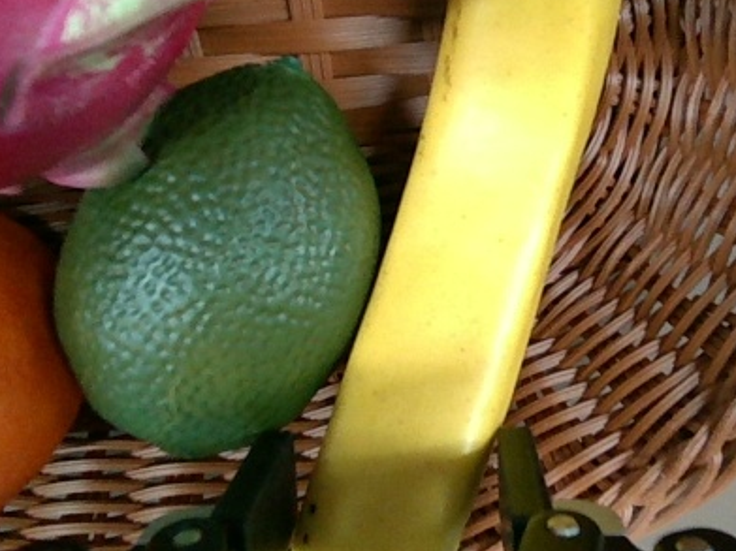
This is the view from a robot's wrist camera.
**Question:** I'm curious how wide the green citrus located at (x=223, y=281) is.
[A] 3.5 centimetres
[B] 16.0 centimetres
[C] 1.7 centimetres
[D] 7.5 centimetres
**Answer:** D

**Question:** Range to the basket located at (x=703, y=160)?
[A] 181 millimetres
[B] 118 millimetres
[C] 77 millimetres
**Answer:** A

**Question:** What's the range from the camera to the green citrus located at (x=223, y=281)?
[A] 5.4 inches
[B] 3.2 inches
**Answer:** A

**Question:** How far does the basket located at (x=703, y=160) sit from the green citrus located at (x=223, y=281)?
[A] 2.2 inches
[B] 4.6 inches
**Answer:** B

